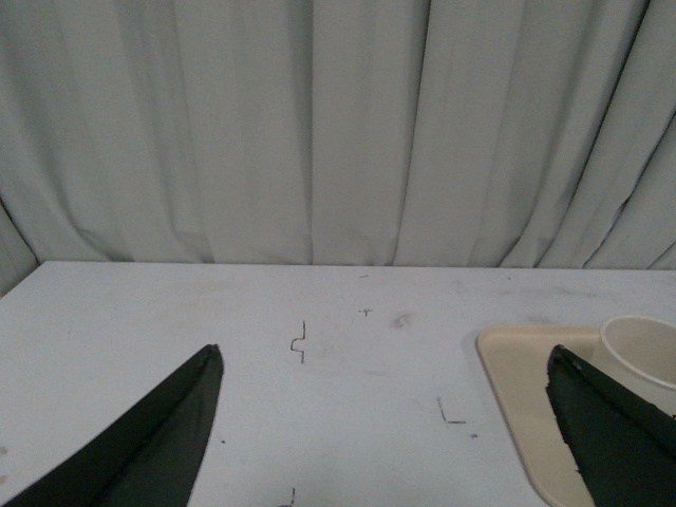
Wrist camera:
* **fingertip line-up move for the mug seen at column 643, row 350:** Right by 0.292m; down by 0.212m
* **fingertip approach distance the mug seen at column 643, row 350:** 0.232m
